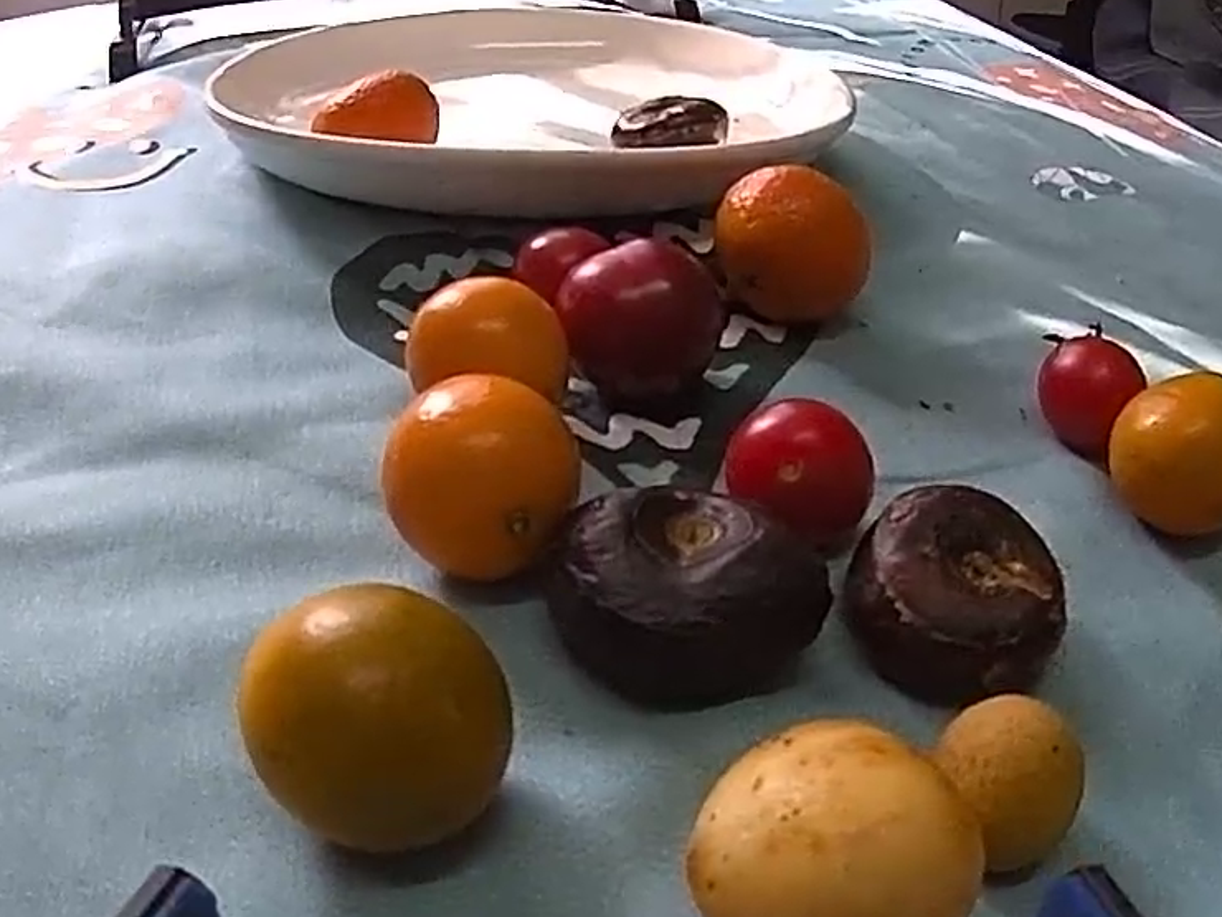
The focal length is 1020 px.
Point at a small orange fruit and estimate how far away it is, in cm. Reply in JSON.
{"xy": [481, 456], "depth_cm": 17.4}
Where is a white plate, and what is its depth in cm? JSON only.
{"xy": [527, 83], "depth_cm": 43.3}
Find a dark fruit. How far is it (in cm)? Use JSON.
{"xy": [950, 584], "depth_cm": 17.3}
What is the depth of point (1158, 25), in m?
1.052
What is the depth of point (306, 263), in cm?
28.8
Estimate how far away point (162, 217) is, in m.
0.311
